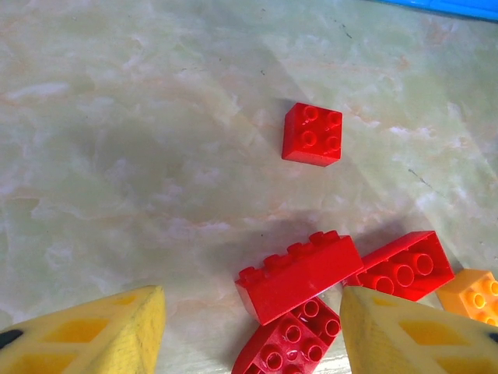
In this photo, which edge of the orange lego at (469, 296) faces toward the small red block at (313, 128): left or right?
left
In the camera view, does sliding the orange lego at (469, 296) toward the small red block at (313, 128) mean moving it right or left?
left
